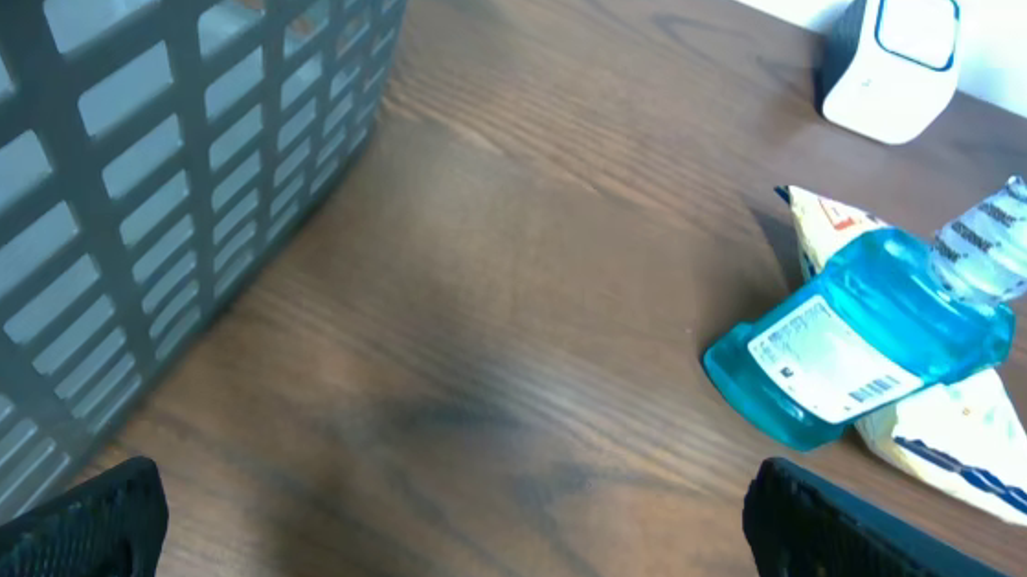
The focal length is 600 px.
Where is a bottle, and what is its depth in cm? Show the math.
Pixel: (897, 324)
Edge pixels: (853, 241), (921, 388)
Apparent span = √((921 − 853)² + (388 − 241)²) = 162 px
Real span ≈ 7.1 cm
Distance from the camera = focal length × real span ÷ apparent span = 600 × 7.1 ÷ 162 = 26.3 cm
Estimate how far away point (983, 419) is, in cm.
32.1
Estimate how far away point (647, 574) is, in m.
0.289
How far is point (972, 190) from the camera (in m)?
0.522
